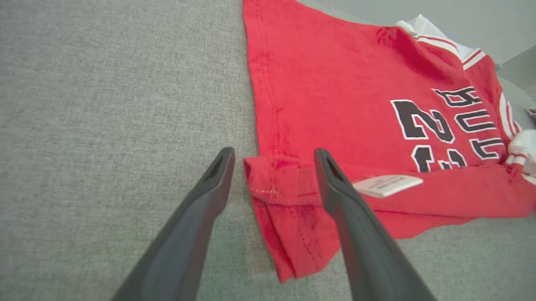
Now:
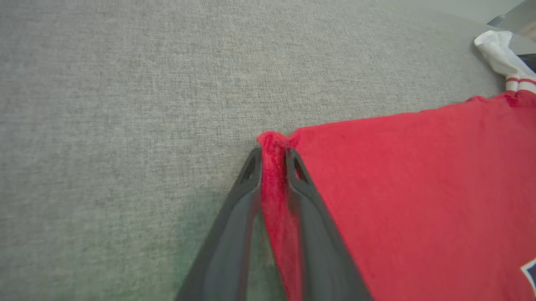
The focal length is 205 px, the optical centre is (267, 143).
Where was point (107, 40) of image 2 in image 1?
[181, 15]
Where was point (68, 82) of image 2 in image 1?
[157, 32]
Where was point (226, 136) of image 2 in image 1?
[244, 80]
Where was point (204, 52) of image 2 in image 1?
[238, 33]
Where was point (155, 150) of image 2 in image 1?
[201, 77]
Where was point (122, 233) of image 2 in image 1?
[177, 113]
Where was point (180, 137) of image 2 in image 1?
[217, 74]
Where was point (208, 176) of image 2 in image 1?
[230, 98]
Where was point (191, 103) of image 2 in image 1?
[226, 58]
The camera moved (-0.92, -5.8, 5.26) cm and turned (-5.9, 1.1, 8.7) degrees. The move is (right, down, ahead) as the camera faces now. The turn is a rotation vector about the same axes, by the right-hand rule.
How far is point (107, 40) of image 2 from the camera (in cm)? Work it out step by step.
In image 1: (181, 15)
Lens distortion: too large to triangulate
Depth by eye ≈ 10.1 cm
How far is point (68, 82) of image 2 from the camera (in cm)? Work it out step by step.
In image 1: (157, 32)
Lens distortion: too large to triangulate
Depth by eye ≈ 8.8 cm
